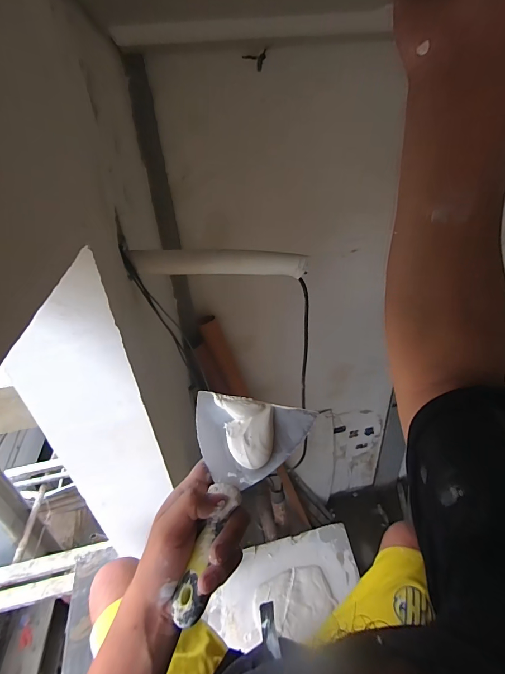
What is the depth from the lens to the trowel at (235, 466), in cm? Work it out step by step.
Edges: (218, 393), (183, 630)
True span across the line of sight ≈ 23.8 cm
Span in the image = √((218 − 183)² + (630 − 393)²) = 240 px
Focal length ≈ 340 px
Depth = focal length × true span ÷ span in the image = 340 × 23.8 ÷ 240 = 33.7 cm
